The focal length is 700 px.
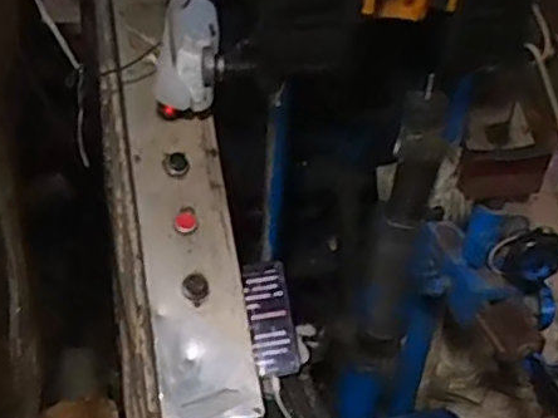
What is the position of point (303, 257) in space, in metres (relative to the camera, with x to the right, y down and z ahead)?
(0.045, 0.090, 1.295)

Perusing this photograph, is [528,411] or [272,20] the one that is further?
[528,411]

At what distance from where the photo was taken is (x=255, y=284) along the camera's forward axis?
1.004m

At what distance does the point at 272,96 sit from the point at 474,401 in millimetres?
512

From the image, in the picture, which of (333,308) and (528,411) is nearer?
(528,411)

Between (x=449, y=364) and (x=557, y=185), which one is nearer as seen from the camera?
(x=449, y=364)

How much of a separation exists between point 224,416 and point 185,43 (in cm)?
48.4

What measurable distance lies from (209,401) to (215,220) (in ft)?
0.785

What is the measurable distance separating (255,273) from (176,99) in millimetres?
268

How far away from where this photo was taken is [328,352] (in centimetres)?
102.5

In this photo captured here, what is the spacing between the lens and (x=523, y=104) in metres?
1.139

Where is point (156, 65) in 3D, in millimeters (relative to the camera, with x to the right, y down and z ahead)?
(-170, -199, 962)

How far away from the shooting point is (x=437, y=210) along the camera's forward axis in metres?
0.957

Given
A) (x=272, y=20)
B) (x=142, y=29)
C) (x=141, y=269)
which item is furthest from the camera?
(x=142, y=29)

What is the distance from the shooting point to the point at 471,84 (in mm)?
1086

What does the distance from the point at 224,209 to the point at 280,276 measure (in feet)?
0.428

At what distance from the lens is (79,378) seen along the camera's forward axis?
1.480 meters

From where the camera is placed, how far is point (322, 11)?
82.7 cm

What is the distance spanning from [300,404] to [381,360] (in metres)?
0.134

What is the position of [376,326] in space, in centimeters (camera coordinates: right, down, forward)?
(13.7, 16.6, 100.4)

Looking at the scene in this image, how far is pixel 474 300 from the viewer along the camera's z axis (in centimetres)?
74.2

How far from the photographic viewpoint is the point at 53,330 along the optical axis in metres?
1.509

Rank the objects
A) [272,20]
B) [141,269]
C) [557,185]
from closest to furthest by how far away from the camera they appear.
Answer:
[272,20]
[141,269]
[557,185]
